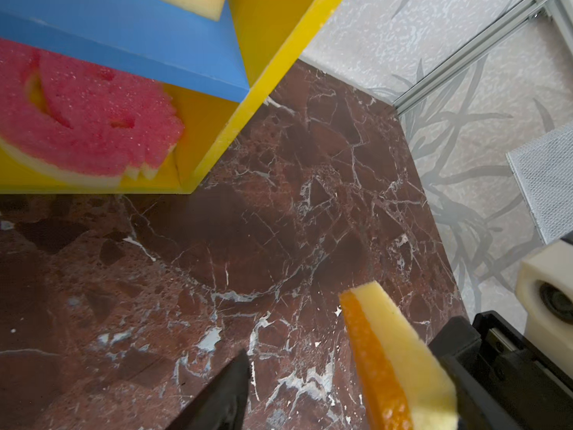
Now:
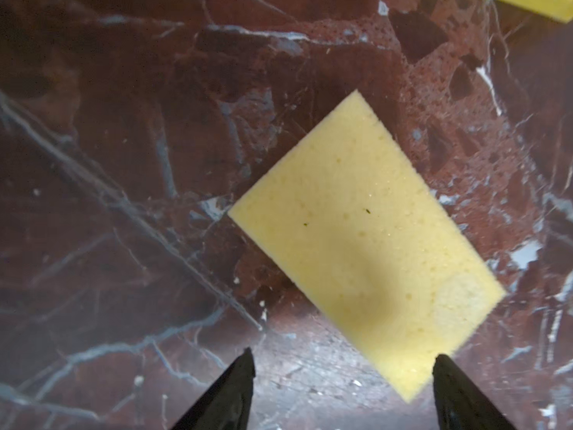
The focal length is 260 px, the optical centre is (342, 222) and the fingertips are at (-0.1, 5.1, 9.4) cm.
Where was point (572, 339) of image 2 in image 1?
[270, 374]
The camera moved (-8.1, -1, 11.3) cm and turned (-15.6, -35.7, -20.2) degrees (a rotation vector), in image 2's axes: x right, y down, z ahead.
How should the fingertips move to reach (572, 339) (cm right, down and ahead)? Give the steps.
Match in image 1: (270, 374)
Lens distortion: small
With the camera's turn undone = (270, 374) rotated by (15.6, 35.7, 20.2) degrees = (402, 286)
Shift in x = 402 - 572 = -170 px
Pixels from centre = 402 - 342 = 60 px
Depth = (focal length · move right - pixels from centre · move ahead) / shift = (260 · (-8.1) - 60 · 11.3) / (-170) = (-2106 - 678) / (-170) = -2784 / (-170) = 16.4 cm
Right of the camera ≈ 14.6 cm
Down from the camera ≈ 6.9 cm
Offset = (right, down, depth) - fingertips = (14.6, 6.9, 16.4) - (-0.1, 5.1, 9.4) = (14.7, 1.8, 7.0) cm
If I closed now, would that point be between the fingertips? no
